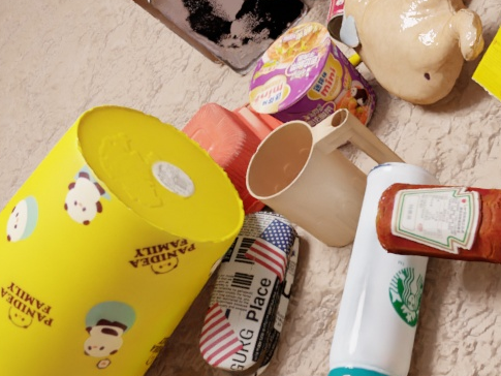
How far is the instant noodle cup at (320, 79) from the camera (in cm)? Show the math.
Edges: (248, 95), (376, 95)
Actual span ≈ 13.4 cm
Span in pixels = 376 − 248 = 128 px
Focal length ≈ 950 px
Distance = focal length × actual span / span in pixels = 950 × 13.4 / 128 = 99.5 cm
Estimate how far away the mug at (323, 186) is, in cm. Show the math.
Edges: (249, 160), (356, 229)
Actual span ≈ 12.0 cm
Span in pixels = √((356 − 249)² + (229 − 160)²) = 127 px
Distance = focal length × actual span / span in pixels = 950 × 12.0 / 127 = 89.8 cm
